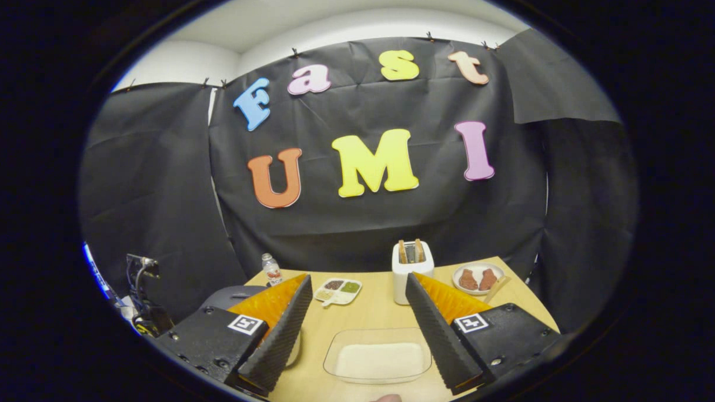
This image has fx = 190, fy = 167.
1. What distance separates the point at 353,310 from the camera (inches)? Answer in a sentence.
The point at 353,310 lies at roughly 20.8 in from the camera.
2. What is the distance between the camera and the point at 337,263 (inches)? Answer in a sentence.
The point at 337,263 appears at a camera distance of 35.6 in.
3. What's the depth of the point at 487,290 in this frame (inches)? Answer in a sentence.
The z-distance from the camera to the point at 487,290 is 17.4 in.
